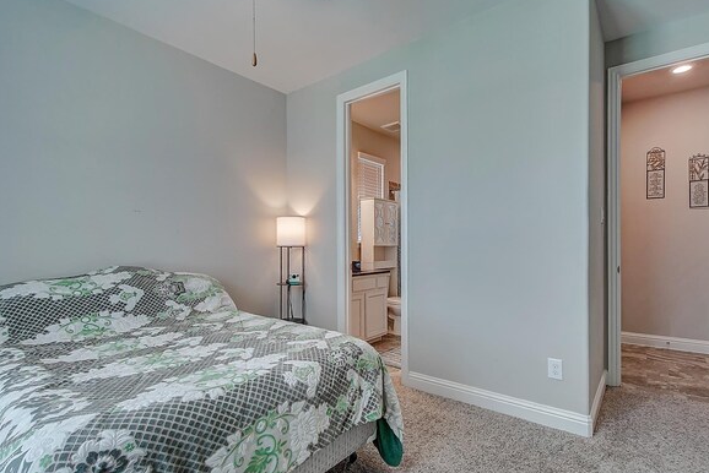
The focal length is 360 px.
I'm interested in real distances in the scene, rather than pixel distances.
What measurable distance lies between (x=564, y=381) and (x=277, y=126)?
3.06m

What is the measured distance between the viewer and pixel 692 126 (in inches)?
138

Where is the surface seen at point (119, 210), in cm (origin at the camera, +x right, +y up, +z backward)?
(-157, 18, -243)

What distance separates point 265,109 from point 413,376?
2660 mm

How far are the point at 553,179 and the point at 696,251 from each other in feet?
8.47

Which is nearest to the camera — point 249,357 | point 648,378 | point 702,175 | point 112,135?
point 249,357

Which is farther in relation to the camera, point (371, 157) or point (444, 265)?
point (371, 157)

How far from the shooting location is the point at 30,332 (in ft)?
5.72

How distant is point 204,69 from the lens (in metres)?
2.92

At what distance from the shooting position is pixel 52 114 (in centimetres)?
216

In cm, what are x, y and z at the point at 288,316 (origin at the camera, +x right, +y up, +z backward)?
(-62, -76, -346)

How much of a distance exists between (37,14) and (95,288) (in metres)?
1.65

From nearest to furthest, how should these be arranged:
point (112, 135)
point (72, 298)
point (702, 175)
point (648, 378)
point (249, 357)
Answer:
point (249, 357)
point (72, 298)
point (112, 135)
point (648, 378)
point (702, 175)

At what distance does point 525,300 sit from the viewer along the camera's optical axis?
2.20 meters

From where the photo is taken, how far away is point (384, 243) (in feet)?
13.8

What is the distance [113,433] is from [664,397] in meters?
3.17

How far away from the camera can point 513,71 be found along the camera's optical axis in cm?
225

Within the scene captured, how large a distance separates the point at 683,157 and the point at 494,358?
120 inches

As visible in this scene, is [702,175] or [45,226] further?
[702,175]

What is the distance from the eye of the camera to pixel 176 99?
274cm

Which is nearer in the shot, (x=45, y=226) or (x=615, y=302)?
(x=45, y=226)

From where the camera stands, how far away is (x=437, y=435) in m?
2.01

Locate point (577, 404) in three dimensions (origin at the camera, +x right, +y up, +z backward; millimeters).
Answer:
(1223, -925, -2023)
